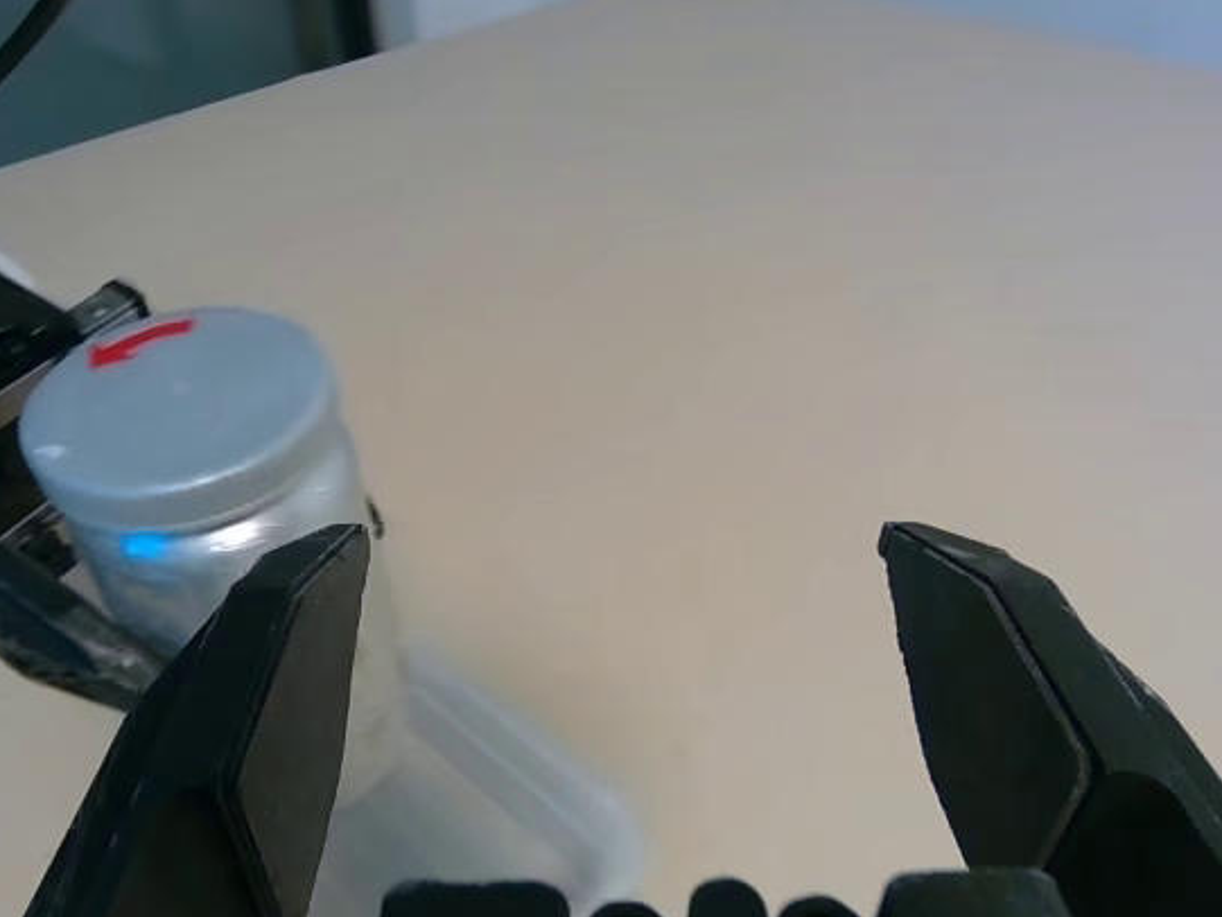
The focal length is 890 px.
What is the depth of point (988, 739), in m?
0.094
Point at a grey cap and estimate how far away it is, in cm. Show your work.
Position in the image: (181, 418)
Edge pixels: (32, 471), (330, 371)
Size in the image = √((330 - 32)² + (471 - 371)²) = 314 px
Physical size ≈ 5.1 cm
Depth = focal length · physical size / size in the image = 890 · 5.1 / 314 = 14.5 cm
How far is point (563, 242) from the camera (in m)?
0.608
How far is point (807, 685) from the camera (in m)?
0.340
